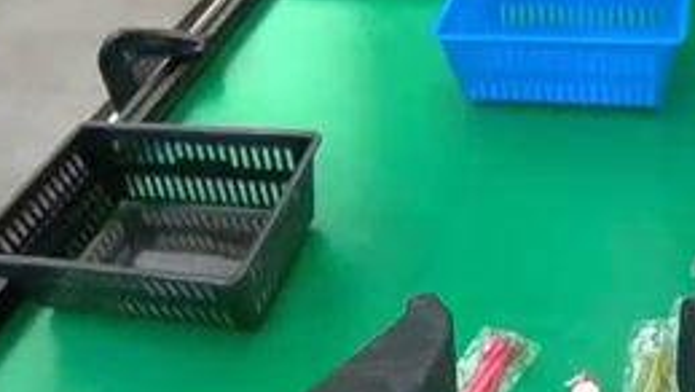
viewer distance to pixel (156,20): 2698 mm.
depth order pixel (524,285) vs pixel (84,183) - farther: Pixel (84,183).
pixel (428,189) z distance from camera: 504 mm.
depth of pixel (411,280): 452 mm.
